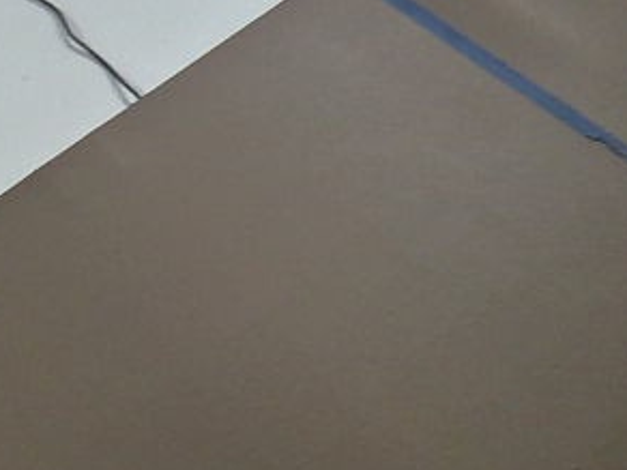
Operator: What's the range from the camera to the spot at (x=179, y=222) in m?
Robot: 0.51 meters
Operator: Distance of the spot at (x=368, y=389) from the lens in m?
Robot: 0.45 meters
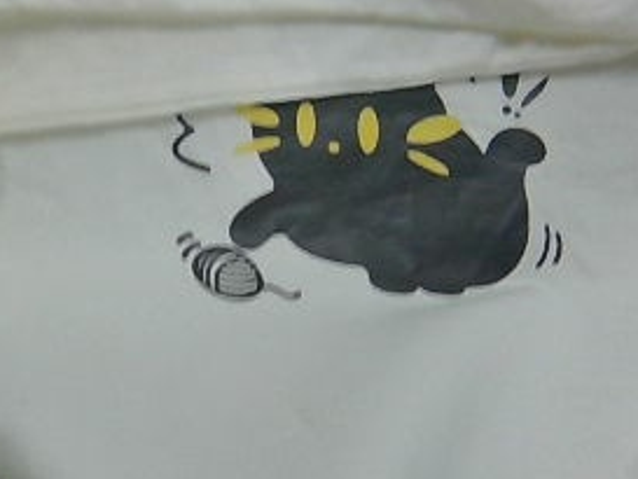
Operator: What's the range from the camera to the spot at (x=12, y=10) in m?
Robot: 0.37 meters
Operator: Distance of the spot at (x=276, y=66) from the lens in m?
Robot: 0.43 meters
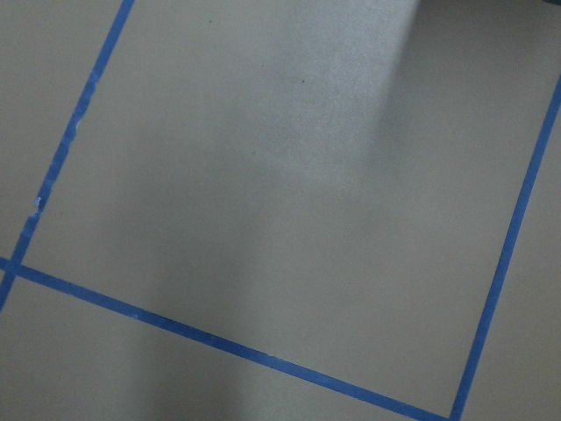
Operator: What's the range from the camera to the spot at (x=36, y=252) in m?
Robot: 0.35 meters
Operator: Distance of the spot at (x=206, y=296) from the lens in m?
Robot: 0.35 meters
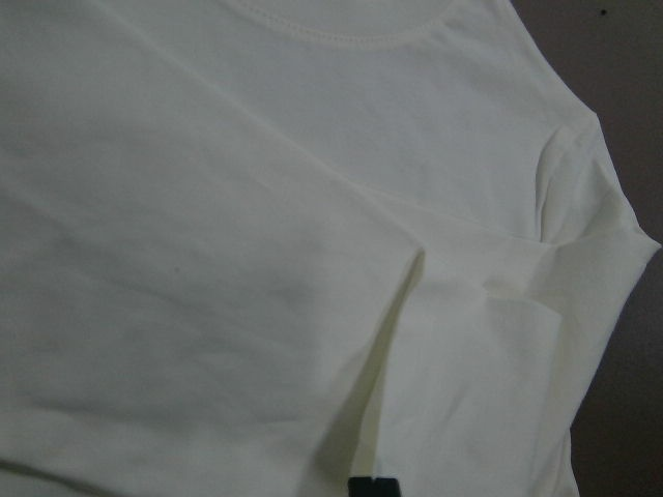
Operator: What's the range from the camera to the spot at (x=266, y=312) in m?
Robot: 0.18 meters
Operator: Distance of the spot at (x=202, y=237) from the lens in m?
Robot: 0.17 meters
